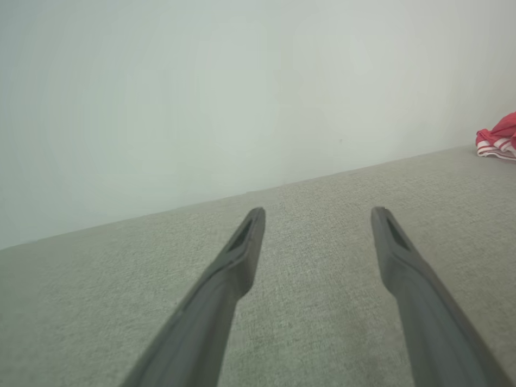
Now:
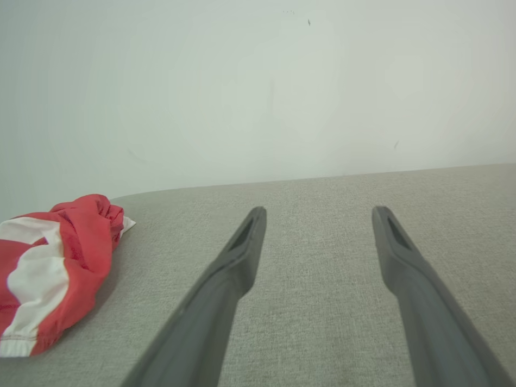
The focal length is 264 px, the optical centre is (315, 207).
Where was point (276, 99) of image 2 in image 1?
[176, 97]
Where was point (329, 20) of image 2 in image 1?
out of view
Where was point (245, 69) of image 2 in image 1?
[123, 59]
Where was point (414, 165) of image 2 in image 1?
[363, 160]
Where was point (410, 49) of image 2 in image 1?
[338, 20]
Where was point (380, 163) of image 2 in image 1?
[324, 163]
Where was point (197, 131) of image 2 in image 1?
[72, 152]
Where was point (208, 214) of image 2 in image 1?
[56, 284]
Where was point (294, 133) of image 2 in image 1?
[210, 138]
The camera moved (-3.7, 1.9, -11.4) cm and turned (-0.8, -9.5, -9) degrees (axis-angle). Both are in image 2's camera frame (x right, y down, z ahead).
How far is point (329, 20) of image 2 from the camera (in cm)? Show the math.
Same point in image 1: out of view, so can't triangulate
Depth ~ 48.0 cm
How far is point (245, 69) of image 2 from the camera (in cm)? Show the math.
Same point in image 1: (123, 59)
Lens distortion: too large to triangulate
Depth ~ 50.7 cm
